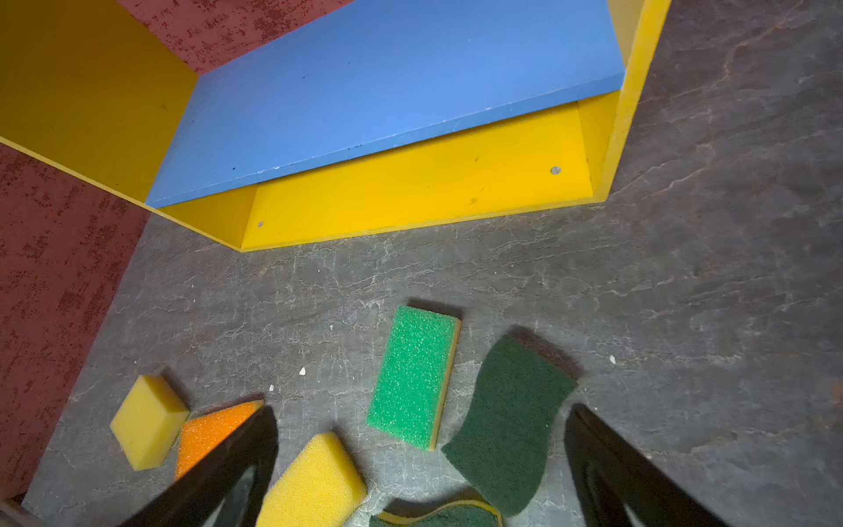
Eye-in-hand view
To move the orange-topped sponge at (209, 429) toward the middle of the image, do I slide it right or left? right
Relative to the gripper in the camera image, which side does the orange-topped sponge leave unoccupied, left or right? right
